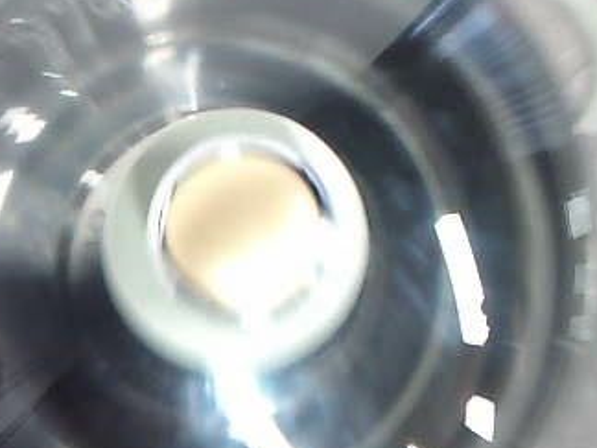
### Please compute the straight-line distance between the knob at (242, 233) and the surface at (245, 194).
Approximately 1 centimeter.

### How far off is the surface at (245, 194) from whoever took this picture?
Close to 21 centimeters.

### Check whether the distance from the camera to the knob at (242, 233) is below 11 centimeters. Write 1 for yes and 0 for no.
0

